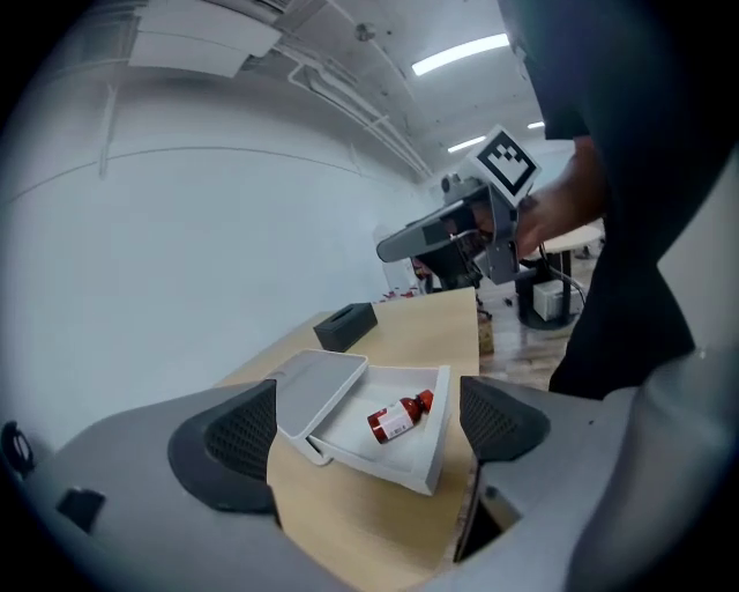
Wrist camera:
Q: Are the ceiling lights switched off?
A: No, they're on.
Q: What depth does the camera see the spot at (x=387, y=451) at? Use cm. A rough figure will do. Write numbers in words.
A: Nineteen centimetres.
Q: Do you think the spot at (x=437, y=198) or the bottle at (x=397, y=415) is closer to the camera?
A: The bottle at (x=397, y=415).
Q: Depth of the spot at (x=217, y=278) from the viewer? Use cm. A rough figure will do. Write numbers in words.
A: Seventy-five centimetres.
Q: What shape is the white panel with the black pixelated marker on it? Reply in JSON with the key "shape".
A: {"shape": "square"}
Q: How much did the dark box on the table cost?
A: Can't tell from the photo.
